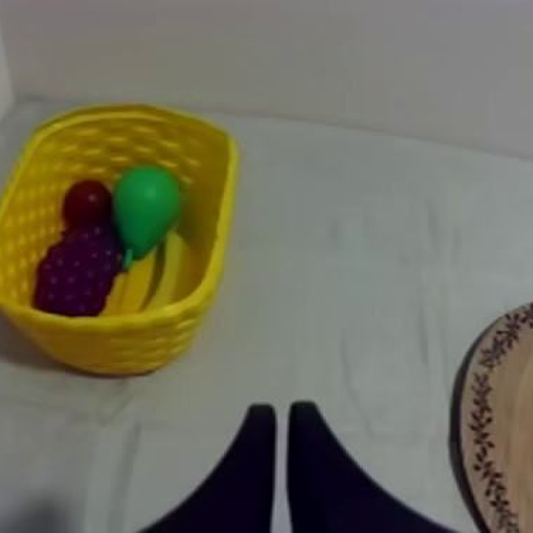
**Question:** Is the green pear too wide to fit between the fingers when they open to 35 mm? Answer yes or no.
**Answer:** yes

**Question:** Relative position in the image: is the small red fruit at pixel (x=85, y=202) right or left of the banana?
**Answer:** left

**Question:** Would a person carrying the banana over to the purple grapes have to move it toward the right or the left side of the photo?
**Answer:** left

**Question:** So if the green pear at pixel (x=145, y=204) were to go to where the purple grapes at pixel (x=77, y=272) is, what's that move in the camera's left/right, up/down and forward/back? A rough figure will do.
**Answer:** left: 51 mm, down: 59 mm, back: 32 mm

